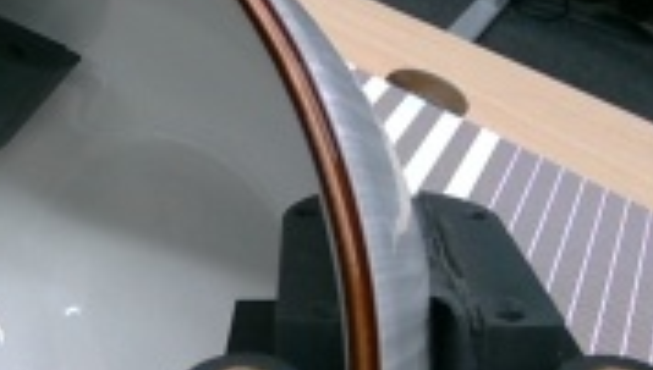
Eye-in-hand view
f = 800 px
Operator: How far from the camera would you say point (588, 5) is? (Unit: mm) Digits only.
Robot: 2291
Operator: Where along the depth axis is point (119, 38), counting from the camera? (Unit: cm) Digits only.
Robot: 11.4
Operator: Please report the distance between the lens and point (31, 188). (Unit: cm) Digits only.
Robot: 14.6
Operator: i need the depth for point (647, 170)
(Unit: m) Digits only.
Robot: 0.461
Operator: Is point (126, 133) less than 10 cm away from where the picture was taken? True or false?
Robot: false
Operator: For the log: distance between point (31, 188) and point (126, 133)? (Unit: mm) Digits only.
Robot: 25
